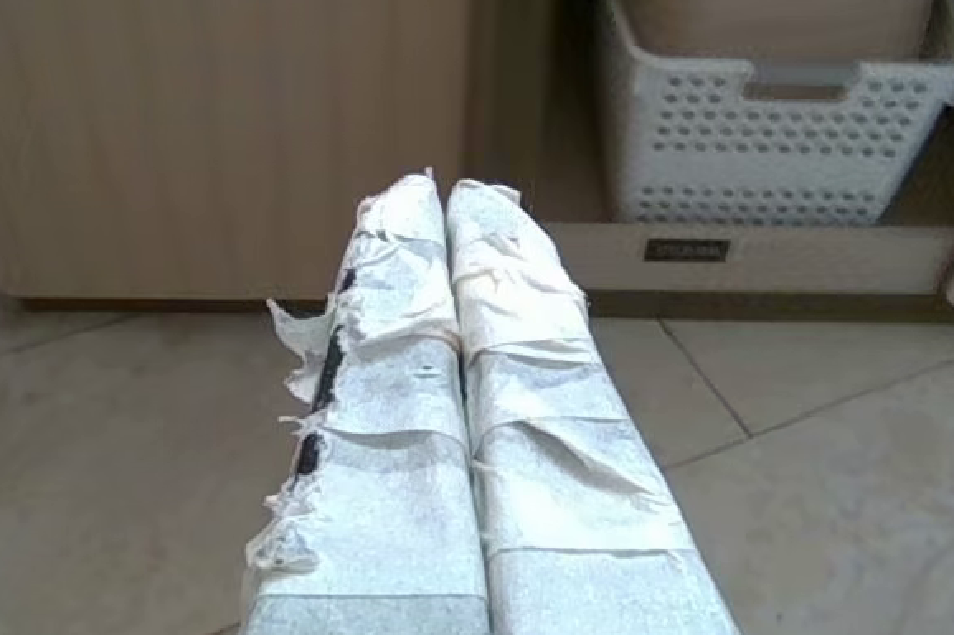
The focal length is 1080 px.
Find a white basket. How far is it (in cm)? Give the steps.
Pixel: (751, 141)
Opposite edges: (603, 99), (952, 104)
Size in the image = sqrt((952 - 603)^2 + (104 - 99)^2) = 349 px
Actual size: about 26.2 cm
Depth = focal length * actual size / size in the image = 1080 * 26.2 / 349 = 81.1 cm
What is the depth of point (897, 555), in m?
0.818
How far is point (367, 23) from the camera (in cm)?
74.7
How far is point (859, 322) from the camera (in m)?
0.982
